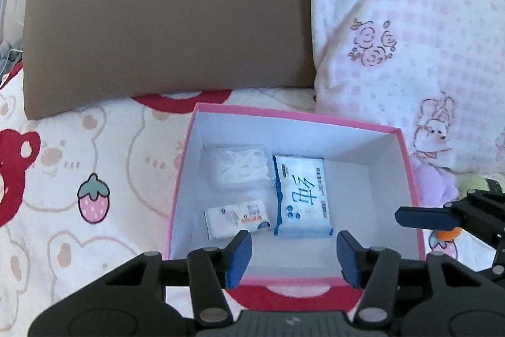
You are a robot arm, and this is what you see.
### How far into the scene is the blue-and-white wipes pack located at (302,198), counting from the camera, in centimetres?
38.3 centimetres

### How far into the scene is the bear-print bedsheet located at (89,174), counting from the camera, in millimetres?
346 millimetres

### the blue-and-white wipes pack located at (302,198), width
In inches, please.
2.9 inches

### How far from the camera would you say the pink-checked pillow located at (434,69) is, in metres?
0.364 metres

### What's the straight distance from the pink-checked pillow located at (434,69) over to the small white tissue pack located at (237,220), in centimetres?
37.3 centimetres

